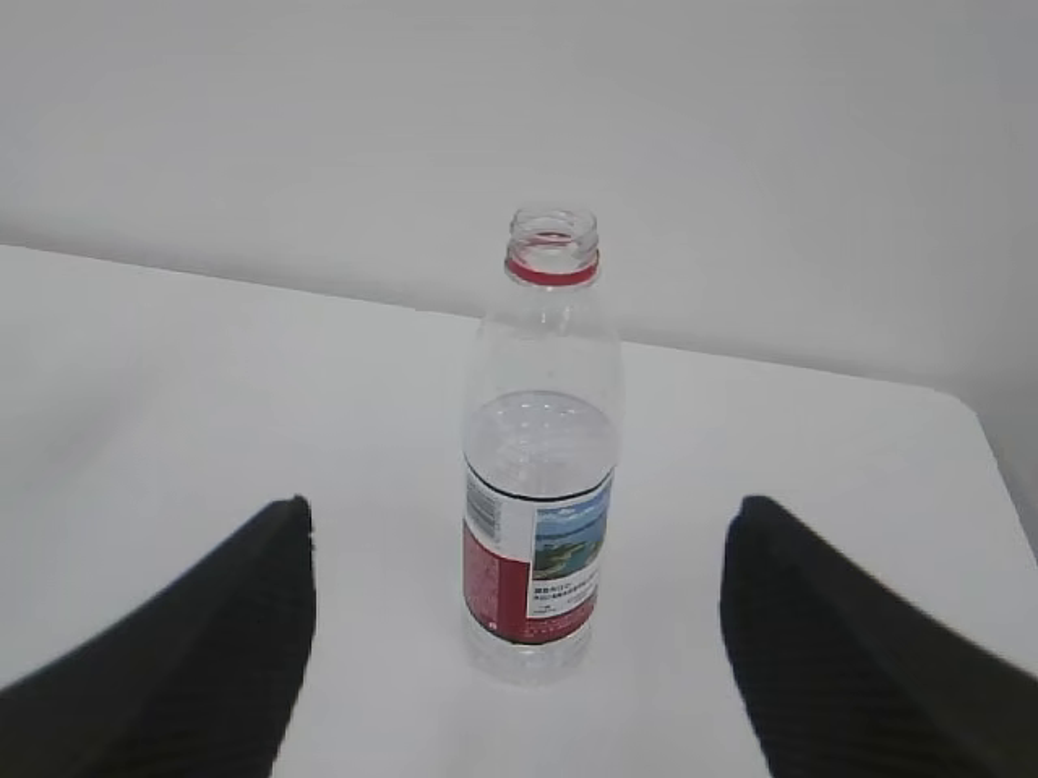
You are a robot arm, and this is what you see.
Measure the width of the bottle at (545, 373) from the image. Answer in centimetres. Around 6.0 centimeters.
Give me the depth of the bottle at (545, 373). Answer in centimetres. Around 27.9 centimeters.
